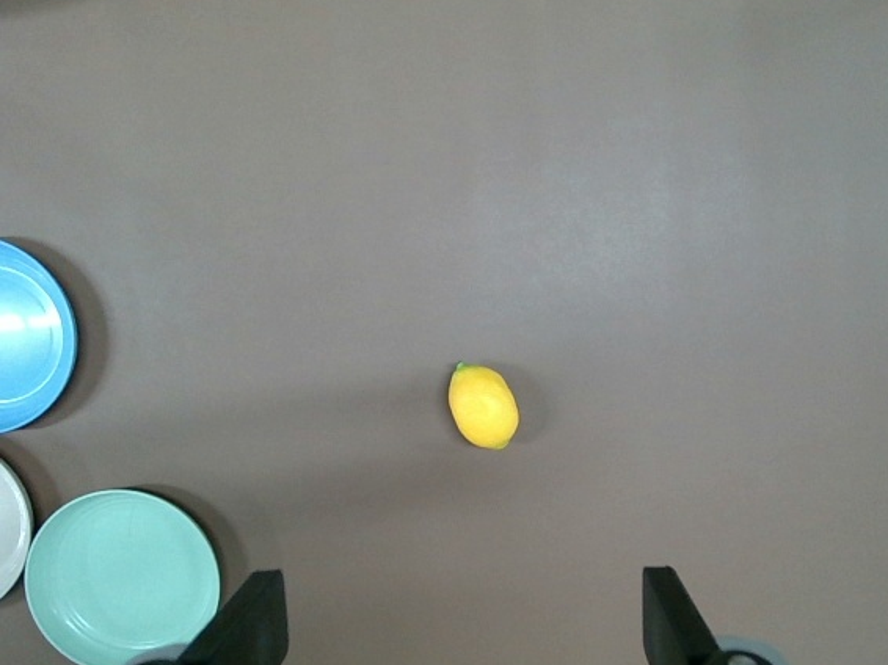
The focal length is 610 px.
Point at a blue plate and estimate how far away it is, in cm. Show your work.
Position in the image: (36, 314)
Edge pixels: (38, 262), (38, 416)
Span in pixels = 416 − 262 = 154 px
Actual span ≈ 15.3 cm
Distance = focal length × actual span ÷ span in pixels = 610 × 15.3 ÷ 154 = 60.6 cm
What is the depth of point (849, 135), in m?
0.590
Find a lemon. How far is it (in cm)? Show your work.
Position in the image: (482, 403)
Edge pixels: (477, 446), (489, 369)
Span in pixels = √((489 − 477)² + (446 − 369)²) = 78 px
Actual span ≈ 7.6 cm
Distance = focal length × actual span ÷ span in pixels = 610 × 7.6 ÷ 78 = 59.4 cm
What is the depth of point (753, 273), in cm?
60.5
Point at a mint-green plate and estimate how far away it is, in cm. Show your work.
Position in the image: (120, 571)
Edge pixels: (30, 611), (208, 540)
Span in pixels = √((208 − 30)² + (611 − 540)²) = 192 px
Actual span ≈ 19.6 cm
Distance = focal length × actual span ÷ span in pixels = 610 × 19.6 ÷ 192 = 62.3 cm
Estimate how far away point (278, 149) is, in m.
0.594
